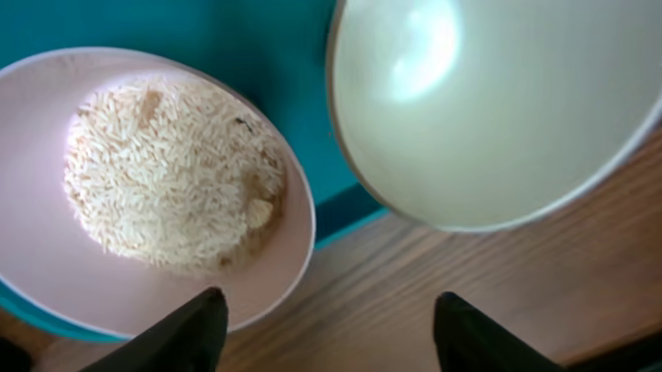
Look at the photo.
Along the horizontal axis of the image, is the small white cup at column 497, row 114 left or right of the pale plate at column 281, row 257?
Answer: right
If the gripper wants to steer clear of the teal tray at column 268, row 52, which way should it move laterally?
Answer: right
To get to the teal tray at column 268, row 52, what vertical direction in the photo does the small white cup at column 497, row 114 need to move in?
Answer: up
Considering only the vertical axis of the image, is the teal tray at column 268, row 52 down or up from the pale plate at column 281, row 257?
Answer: up
